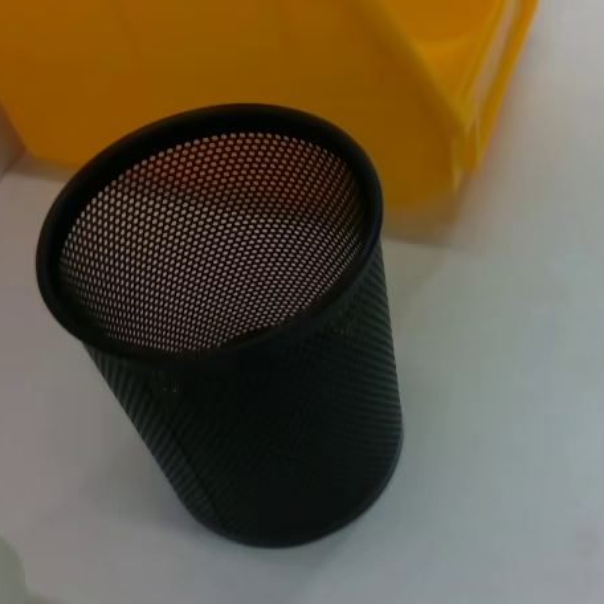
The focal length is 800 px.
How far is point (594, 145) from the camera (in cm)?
33.6
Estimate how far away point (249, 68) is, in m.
0.279
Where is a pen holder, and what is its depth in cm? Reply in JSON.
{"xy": [243, 374], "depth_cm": 17.4}
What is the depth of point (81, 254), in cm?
20.8
